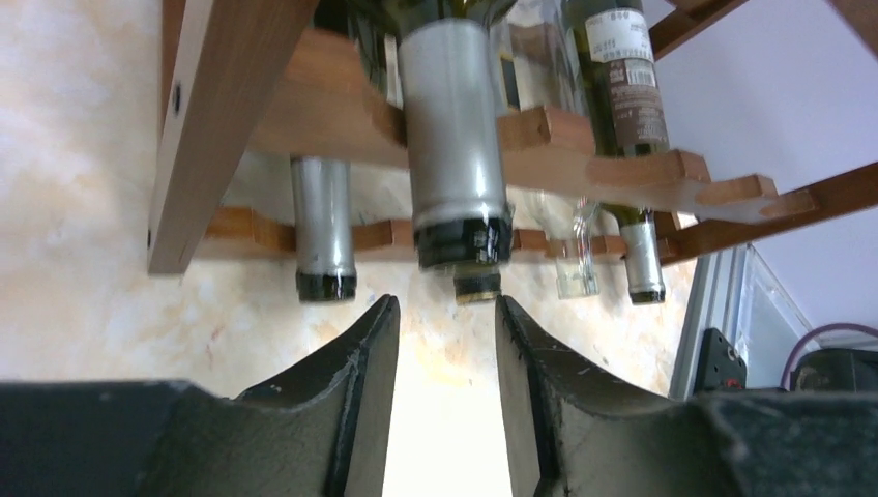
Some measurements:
how far till the fingertips are even with the wine bottle at column 605, row 23 Answer: 31.6 centimetres.
How far to the side of the end effector does the rack at column 266, row 90 lie? Answer: 3.8 centimetres left.
left or right for the wine bottle at column 605, row 23 Answer: Right.
What's the z-distance of the rack at column 266, row 90 from the camera? Answer: 9.3 centimetres.
